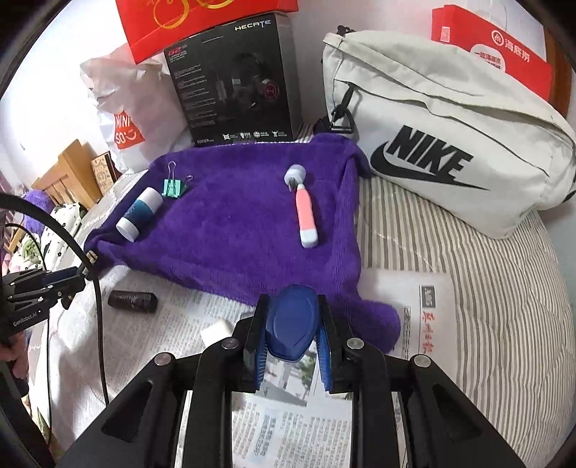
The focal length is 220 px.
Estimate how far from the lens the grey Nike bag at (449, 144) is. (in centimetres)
16.2 cm
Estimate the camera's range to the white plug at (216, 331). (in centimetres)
14.8 cm
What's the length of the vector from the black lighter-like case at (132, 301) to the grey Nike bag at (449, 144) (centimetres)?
36.6 cm
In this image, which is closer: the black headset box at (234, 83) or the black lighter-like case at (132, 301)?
the black lighter-like case
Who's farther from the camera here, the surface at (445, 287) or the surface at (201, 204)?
the surface at (201, 204)
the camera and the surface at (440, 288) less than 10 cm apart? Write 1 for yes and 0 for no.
0
